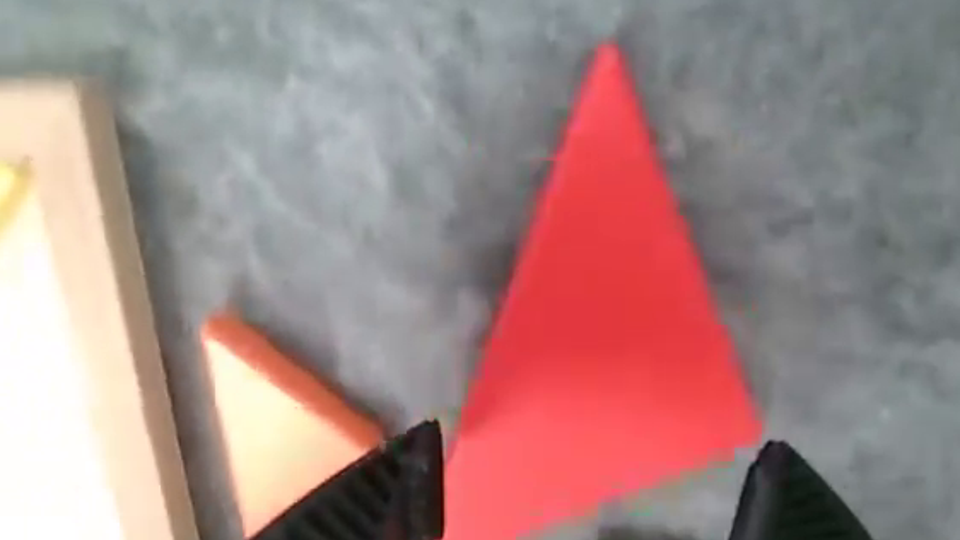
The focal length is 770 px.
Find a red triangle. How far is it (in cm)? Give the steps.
Pixel: (608, 327)
Edges: (497, 306), (754, 405)
Size in pixels = √((754 - 497)² + (405 - 306)²) = 275 px
Real size ≈ 4.8 cm
Distance from the camera = focal length · real size / size in pixels = 770 · 4.8 / 275 = 13.4 cm
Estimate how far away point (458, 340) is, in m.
0.136
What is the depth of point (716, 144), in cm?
12.2
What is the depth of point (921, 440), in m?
0.139
